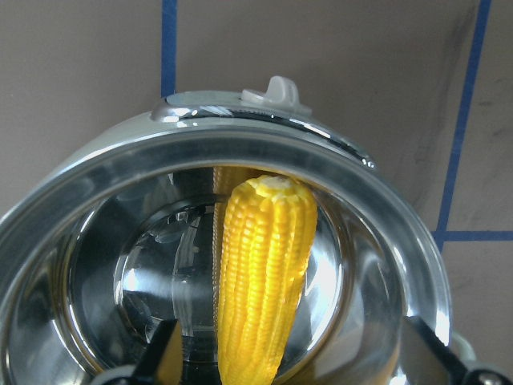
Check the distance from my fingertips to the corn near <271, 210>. Approximately 5.5 centimetres
